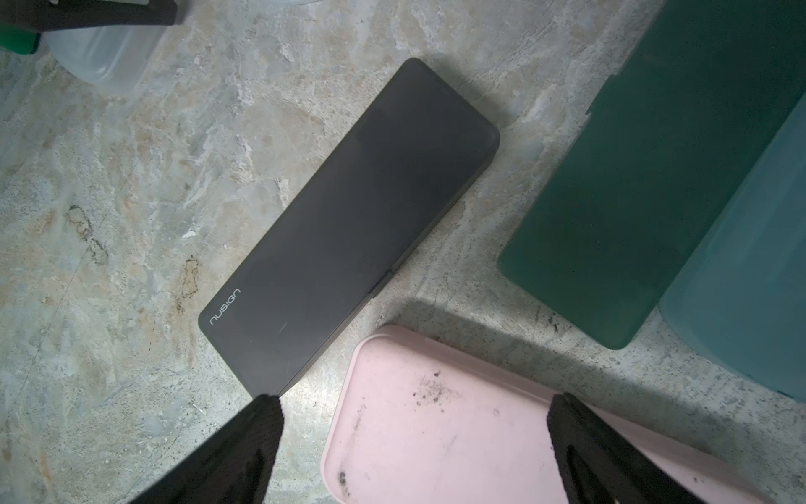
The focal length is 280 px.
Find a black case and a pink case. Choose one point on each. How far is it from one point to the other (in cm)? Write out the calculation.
Black case: pixel (418, 148), depth ≈ 15.6 cm
Pink case: pixel (440, 431), depth ≈ 14.0 cm
Offset across the image ≈ 13.6 cm
Depth offset = 15.6 − 14.0 = 1.6 cm
Distance = √(offset across the image² + depth offset²) = √(13.6² + 1.6²) = 13.7 cm
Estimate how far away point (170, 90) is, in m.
0.213
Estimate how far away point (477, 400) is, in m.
0.137
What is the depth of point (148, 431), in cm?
20.7
